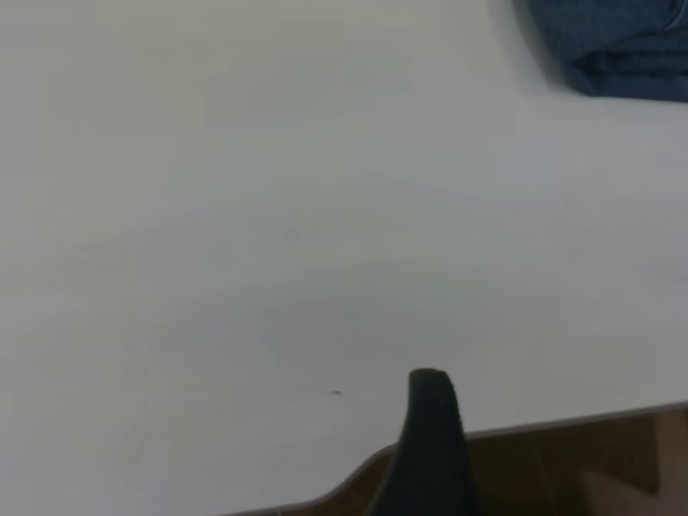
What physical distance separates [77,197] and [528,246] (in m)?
0.300

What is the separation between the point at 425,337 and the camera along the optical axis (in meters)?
0.415

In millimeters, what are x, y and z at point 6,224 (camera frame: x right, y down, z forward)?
(-222, -27, 428)

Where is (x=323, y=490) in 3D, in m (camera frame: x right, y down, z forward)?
(-0.016, 0.130, 0.381)

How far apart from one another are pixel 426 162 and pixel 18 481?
1.052ft

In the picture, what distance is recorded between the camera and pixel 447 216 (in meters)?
0.444

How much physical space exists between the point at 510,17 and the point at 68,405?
16.02 inches

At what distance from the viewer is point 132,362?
401mm

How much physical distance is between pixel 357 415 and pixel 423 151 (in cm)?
19.1

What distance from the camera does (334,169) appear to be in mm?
452

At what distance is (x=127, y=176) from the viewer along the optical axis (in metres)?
0.443

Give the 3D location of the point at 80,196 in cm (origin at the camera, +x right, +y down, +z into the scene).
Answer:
(-17.9, -4.6, 43.7)

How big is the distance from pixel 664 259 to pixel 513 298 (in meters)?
0.111

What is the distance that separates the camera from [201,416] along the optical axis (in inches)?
15.41

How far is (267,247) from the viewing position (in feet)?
1.411

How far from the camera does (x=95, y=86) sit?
464 millimetres

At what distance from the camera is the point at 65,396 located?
15.45 inches

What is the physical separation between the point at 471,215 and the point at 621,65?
156mm
